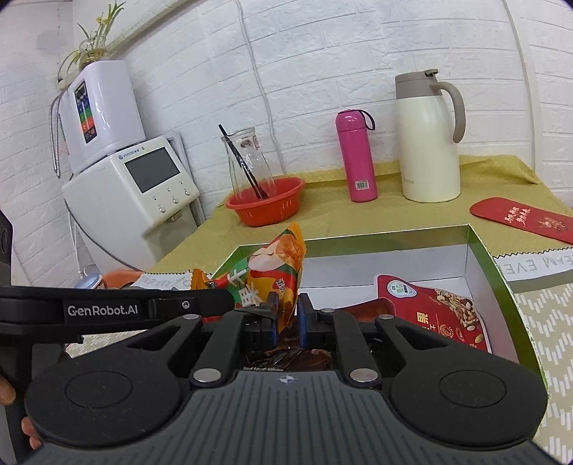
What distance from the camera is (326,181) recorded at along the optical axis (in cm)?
65.0

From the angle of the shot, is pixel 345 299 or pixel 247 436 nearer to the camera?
pixel 247 436

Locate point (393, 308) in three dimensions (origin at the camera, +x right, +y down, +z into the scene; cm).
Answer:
(7.0, 5.1, 16.4)

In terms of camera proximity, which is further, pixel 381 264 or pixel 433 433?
pixel 381 264

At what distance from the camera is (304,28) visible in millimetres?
498

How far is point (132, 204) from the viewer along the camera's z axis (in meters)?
0.590

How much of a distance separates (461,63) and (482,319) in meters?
0.559

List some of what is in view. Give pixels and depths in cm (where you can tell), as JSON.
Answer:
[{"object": "water dispenser", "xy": [136, 182]}, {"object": "red nut packet", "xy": [437, 318], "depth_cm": 18.7}, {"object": "red envelope", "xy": [523, 218]}]

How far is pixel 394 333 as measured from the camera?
0.075 m

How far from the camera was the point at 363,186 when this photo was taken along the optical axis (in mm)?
561

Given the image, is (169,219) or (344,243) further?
(169,219)

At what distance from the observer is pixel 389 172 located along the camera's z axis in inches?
23.08

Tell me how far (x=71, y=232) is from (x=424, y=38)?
128.8 centimetres

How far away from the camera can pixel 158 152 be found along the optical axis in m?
0.685

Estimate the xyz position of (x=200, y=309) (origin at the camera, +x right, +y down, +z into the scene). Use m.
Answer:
(-0.045, 0.040, 0.129)

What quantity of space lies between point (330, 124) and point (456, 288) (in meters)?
0.480

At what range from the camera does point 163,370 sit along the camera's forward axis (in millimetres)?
54

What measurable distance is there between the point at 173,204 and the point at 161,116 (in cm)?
30.7
